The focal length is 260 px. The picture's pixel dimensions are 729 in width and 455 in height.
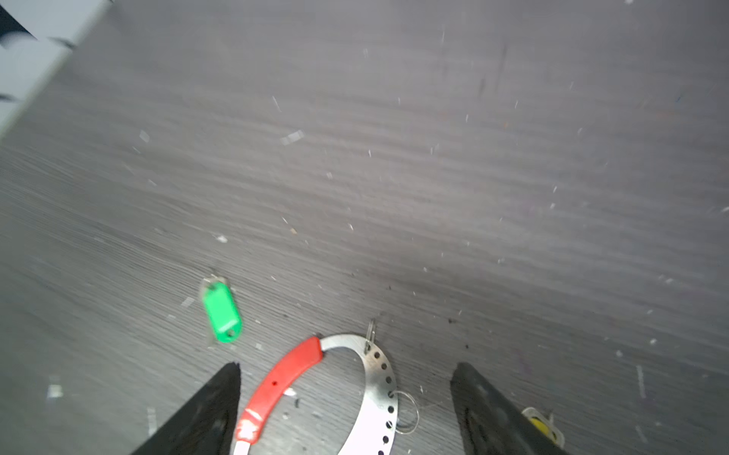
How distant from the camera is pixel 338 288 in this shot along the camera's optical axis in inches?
8.02

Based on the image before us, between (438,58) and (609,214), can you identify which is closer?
(609,214)

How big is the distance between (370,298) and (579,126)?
222 millimetres

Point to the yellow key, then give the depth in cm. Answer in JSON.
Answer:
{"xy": [539, 423], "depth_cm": 6.2}

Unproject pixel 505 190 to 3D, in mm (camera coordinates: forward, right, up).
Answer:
(208, 129, 30)

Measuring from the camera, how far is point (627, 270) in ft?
0.58

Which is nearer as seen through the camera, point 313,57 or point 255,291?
point 255,291

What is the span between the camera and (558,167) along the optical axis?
207 millimetres

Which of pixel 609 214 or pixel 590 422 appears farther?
pixel 609 214

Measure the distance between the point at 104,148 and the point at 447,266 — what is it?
15.69 inches

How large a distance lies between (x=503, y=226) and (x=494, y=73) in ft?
0.49

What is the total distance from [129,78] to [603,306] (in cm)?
54.9

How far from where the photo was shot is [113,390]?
0.21 metres

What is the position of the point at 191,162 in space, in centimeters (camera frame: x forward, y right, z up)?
(27.4, -16.7, 6.9)

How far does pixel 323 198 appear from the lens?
23.3cm

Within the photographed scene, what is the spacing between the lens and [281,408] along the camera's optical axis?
18.2 centimetres

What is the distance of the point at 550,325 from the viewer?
0.17m

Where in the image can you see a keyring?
[371, 334]

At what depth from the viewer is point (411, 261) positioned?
0.661 ft
